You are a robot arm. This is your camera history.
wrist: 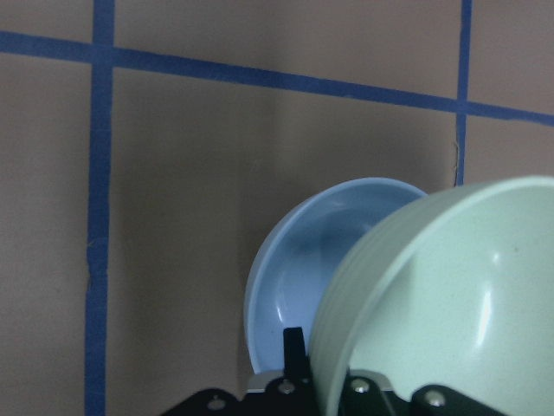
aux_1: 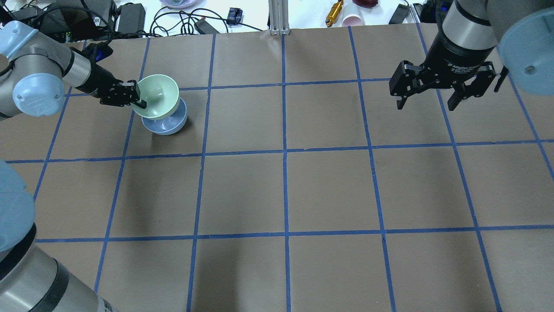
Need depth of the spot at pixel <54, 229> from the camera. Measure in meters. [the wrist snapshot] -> The depth is 0.20 m.
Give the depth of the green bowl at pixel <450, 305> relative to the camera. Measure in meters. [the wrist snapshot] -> It's 0.16 m away.
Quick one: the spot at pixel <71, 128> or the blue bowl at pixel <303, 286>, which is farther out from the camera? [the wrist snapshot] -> It would be the blue bowl at pixel <303, 286>.
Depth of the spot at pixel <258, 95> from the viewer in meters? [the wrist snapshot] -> It's about 0.23 m away.
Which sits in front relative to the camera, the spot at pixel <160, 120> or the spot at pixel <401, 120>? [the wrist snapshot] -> The closer one is the spot at pixel <160, 120>.
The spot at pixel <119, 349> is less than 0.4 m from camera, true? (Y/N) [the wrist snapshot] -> Y
